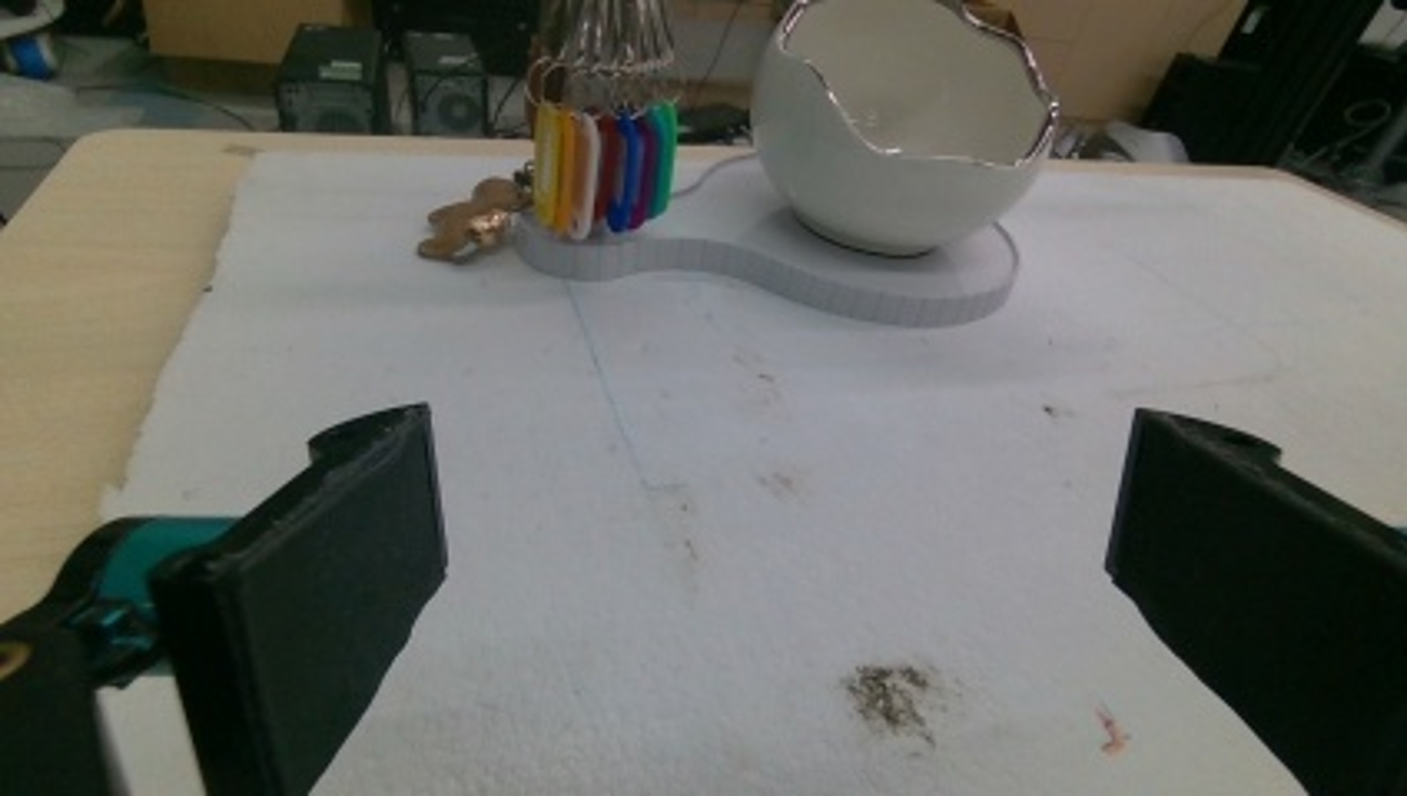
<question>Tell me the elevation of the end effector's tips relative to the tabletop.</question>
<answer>83 millimeters</answer>
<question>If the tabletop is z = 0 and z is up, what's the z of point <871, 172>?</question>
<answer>59 millimeters</answer>
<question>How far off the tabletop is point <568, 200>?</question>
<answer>38 millimeters</answer>
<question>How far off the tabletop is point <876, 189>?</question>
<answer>53 millimeters</answer>
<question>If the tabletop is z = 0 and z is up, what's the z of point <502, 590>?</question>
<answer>0 millimeters</answer>
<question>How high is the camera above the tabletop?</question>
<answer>155 millimeters</answer>
